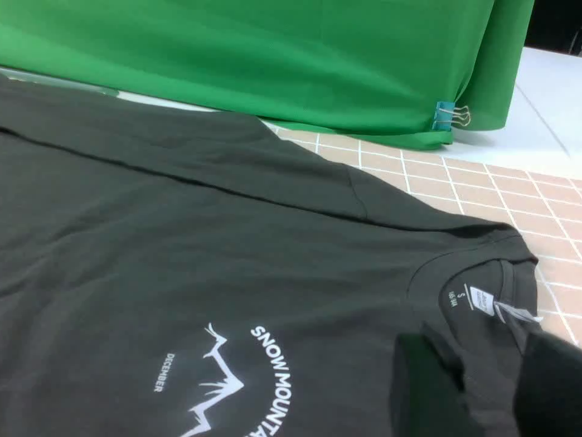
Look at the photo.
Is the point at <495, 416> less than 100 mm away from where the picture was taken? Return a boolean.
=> False
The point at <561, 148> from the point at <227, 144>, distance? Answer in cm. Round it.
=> It's about 35 cm.
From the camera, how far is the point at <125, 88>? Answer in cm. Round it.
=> The depth is 54 cm.
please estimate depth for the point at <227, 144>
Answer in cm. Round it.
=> It's roughly 47 cm from the lens.
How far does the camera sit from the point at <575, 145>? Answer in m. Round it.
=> Maybe 0.59 m.
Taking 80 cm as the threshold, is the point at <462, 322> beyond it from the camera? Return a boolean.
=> False
